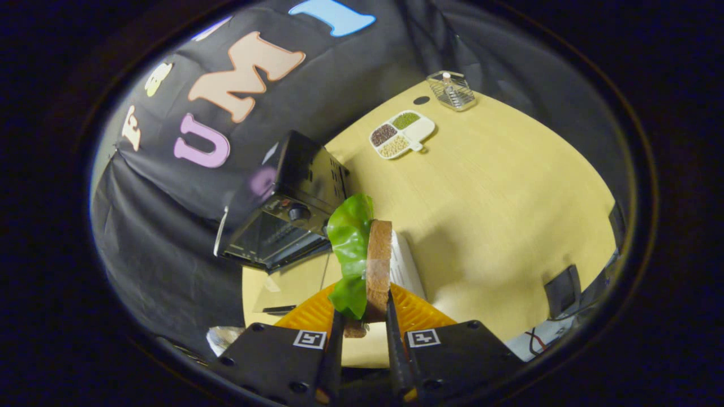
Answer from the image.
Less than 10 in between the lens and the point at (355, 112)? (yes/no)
no
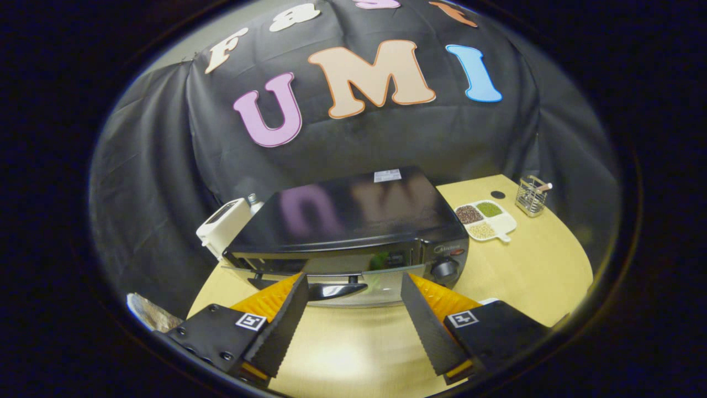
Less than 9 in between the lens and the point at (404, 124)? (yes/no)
no
